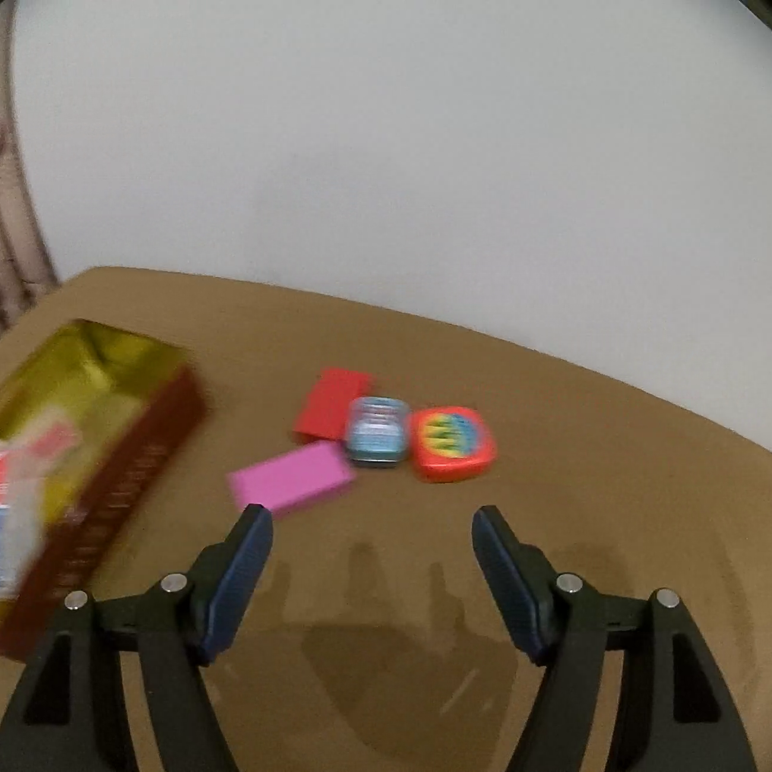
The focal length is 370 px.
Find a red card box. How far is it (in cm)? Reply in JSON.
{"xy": [331, 401], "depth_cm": 23.5}
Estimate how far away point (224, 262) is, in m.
0.372
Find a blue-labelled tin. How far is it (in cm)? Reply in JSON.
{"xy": [377, 434], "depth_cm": 20.9}
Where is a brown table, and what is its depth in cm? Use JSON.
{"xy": [615, 475], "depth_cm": 21.6}
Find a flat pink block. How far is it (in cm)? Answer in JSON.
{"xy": [291, 478], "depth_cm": 19.7}
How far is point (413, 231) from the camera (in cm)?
27.1
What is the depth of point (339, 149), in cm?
24.0
